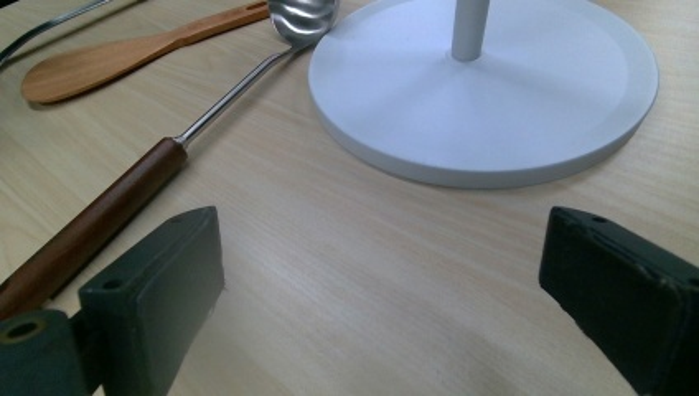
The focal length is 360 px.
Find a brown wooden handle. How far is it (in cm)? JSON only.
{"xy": [55, 264], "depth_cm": 16.5}
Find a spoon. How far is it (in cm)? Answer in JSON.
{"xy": [302, 17], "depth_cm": 26.9}
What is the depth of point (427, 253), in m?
0.158
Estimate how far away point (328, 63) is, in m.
0.240
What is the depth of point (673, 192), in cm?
16.0
